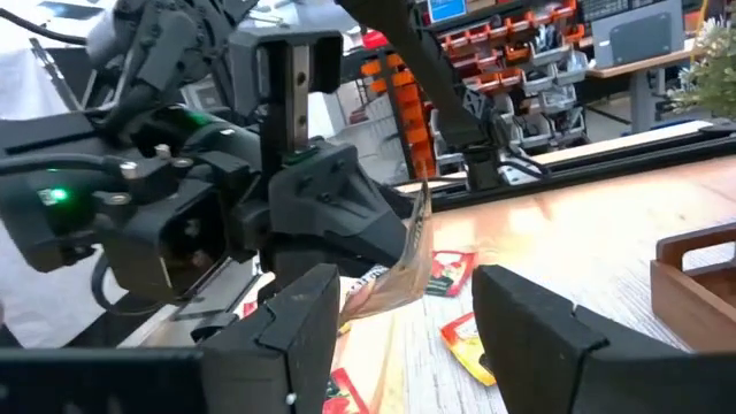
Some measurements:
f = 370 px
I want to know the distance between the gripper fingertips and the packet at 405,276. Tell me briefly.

The separation between the fingertips and the packet at 405,276 measures 46 mm.

